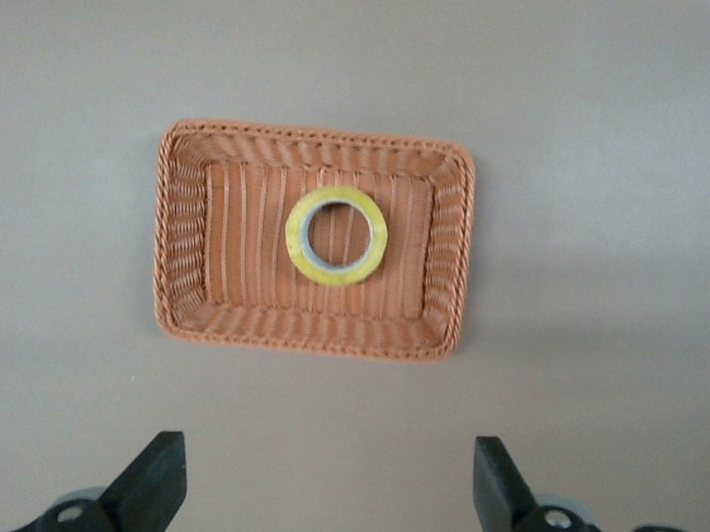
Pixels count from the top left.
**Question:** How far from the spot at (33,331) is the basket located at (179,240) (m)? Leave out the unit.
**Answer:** 0.24

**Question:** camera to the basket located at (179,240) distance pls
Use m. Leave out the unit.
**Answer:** 0.57

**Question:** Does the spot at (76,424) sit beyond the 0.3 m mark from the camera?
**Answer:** yes

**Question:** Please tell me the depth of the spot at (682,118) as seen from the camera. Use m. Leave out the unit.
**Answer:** 0.58

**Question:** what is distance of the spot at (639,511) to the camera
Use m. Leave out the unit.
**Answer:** 0.62

